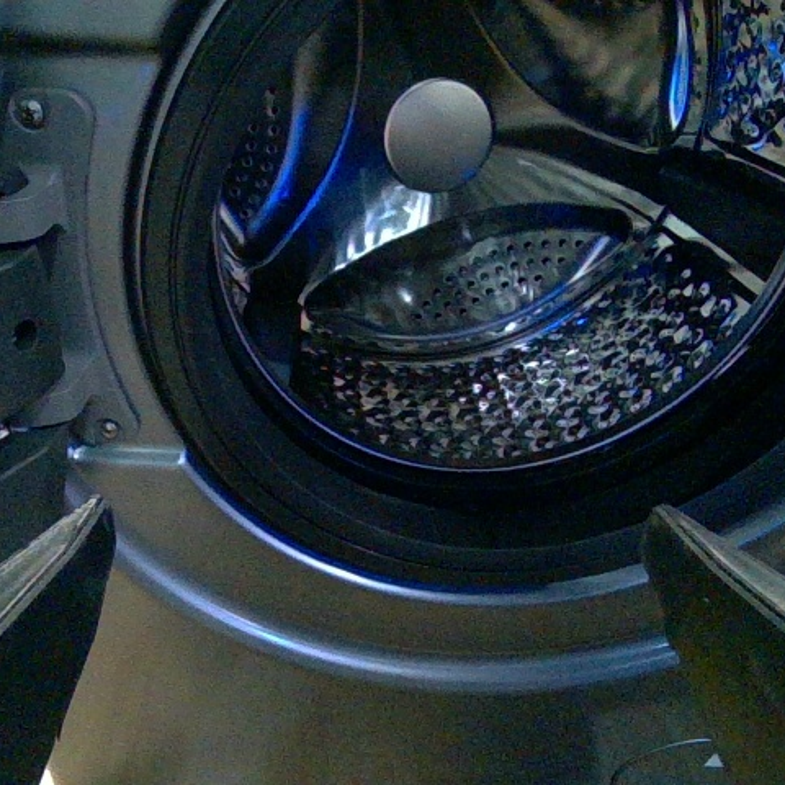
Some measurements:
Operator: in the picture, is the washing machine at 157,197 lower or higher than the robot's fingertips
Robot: Higher.
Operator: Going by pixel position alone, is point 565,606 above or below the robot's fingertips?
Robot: Below.
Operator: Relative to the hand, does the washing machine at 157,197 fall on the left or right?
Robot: Left.
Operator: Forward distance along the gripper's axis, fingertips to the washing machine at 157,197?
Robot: Approx. 19.8 centimeters.
